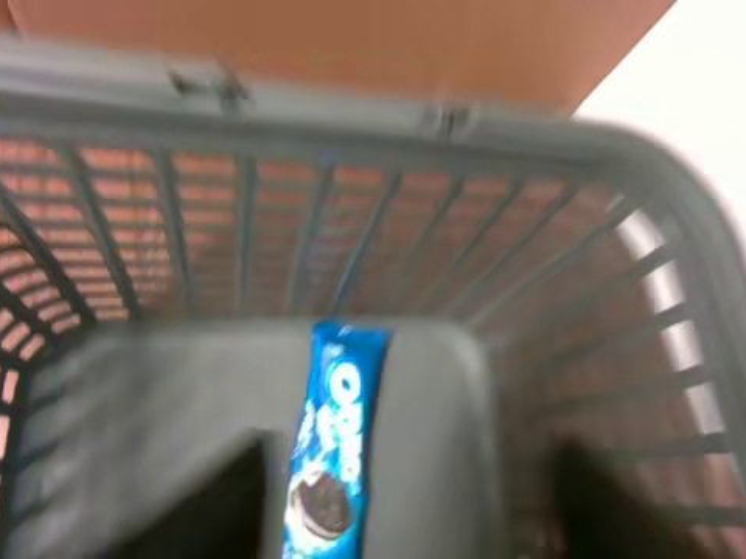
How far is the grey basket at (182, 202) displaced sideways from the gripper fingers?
Left 11.5 cm.
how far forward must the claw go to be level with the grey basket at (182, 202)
17.6 cm.
